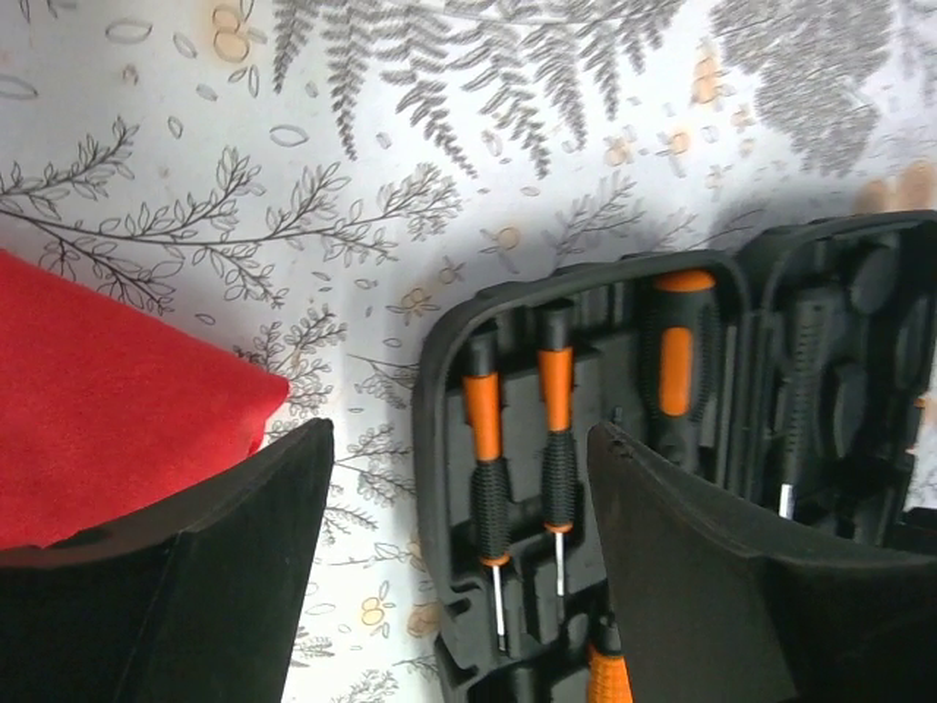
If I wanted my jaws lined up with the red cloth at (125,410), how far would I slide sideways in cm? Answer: Left: 8.5 centimeters
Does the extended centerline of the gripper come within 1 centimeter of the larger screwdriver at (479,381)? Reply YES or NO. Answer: NO
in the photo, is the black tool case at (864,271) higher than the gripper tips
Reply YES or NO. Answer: YES
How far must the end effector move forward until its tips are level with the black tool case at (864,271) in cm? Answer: 13.0 centimeters
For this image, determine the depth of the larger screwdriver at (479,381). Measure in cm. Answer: 18.9 centimeters
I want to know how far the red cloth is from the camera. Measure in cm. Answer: 14.5 centimeters
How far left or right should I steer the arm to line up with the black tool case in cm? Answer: Right: 19.9 centimeters
